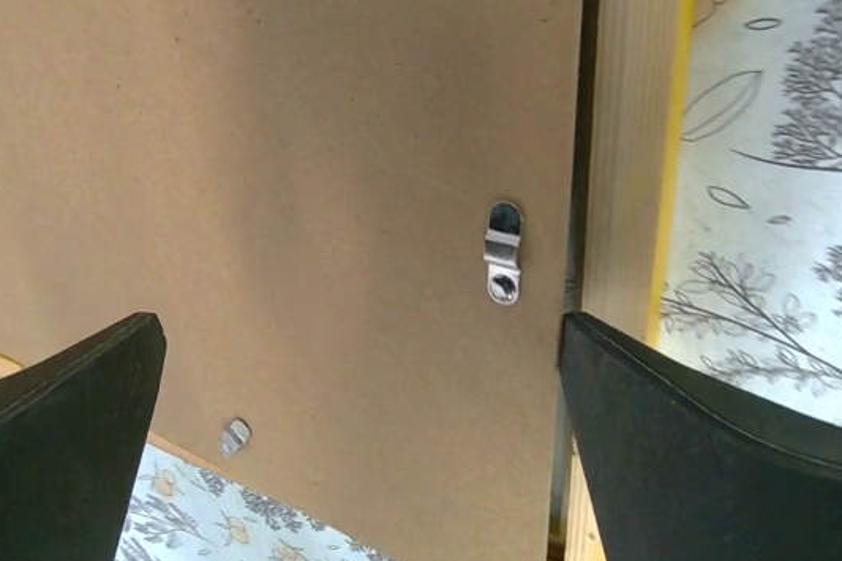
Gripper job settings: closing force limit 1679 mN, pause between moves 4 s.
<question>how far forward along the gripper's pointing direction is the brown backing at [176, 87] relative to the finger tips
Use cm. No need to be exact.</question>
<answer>The brown backing at [176, 87] is 8 cm ahead.</answer>
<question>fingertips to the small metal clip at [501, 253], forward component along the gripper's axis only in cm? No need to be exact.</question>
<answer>About 2 cm along the axis.</answer>
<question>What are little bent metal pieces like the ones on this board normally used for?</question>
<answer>They are normally used to hold a panel or backing in place, such as on the back of a frame.</answer>
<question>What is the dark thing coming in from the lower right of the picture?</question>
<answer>It is one of the gripper's dark fingers.</answer>
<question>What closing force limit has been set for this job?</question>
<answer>1679 mN</answer>
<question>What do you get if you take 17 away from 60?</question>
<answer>43</answer>
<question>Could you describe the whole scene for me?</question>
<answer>A flat brown board with two small silvery metal pieces on it fills most of the view. Pale wood runs along its right side, and a light surface printed with leaves and plants shows at the right and lower left. Two dark gripper fingers reach in from the left and right edges.</answer>
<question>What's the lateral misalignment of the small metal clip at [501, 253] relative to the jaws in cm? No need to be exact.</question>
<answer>That's 3 cm to the right.</answer>
